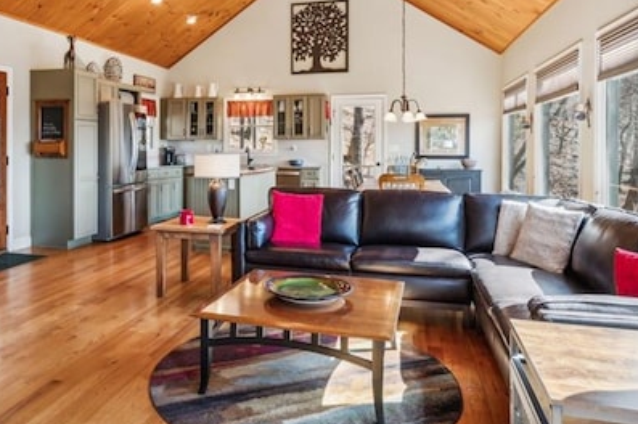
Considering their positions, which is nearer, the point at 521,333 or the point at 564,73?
the point at 521,333

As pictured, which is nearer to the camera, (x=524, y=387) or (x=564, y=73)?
(x=524, y=387)

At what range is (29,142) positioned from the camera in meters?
5.57

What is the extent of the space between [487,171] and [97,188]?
5.90 m

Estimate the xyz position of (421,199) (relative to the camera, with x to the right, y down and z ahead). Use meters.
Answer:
(0.82, -0.12, 4.22)

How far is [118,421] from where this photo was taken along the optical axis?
2256mm

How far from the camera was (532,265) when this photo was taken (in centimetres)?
358

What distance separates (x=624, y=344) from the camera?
1567 mm

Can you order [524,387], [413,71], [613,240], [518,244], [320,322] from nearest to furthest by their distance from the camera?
[524,387] < [320,322] < [613,240] < [518,244] < [413,71]

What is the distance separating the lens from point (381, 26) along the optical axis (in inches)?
320

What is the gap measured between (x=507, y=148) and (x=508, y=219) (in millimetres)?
4272

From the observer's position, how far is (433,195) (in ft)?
13.9

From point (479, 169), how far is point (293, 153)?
2.98 m

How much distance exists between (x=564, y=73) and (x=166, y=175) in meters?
5.62

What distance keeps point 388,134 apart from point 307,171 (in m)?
1.47

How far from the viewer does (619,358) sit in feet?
4.78

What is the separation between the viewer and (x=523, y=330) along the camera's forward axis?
1650 mm

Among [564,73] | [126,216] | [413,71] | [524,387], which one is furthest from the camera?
[413,71]

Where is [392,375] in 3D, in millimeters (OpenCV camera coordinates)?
(381, 867, 2858)

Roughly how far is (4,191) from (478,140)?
268 inches

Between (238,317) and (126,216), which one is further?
(126,216)

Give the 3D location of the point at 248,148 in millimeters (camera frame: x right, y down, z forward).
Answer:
(-1259, -1124, 8543)

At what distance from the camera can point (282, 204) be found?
13.9 feet
